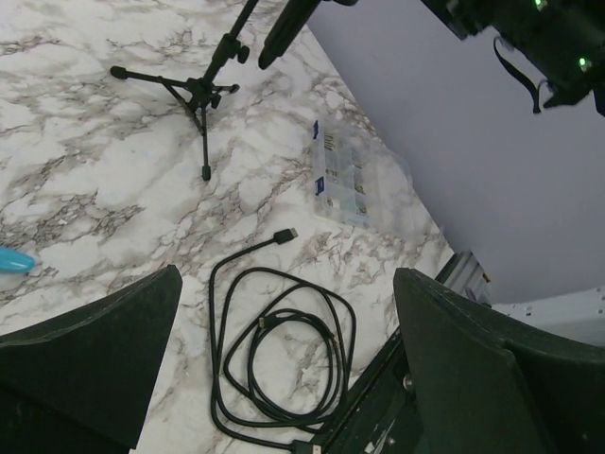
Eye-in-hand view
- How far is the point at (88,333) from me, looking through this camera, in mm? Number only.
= 84
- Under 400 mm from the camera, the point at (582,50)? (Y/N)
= Y
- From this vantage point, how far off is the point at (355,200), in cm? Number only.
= 70.0
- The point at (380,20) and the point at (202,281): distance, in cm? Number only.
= 64.7
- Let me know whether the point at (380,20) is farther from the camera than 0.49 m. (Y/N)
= Y
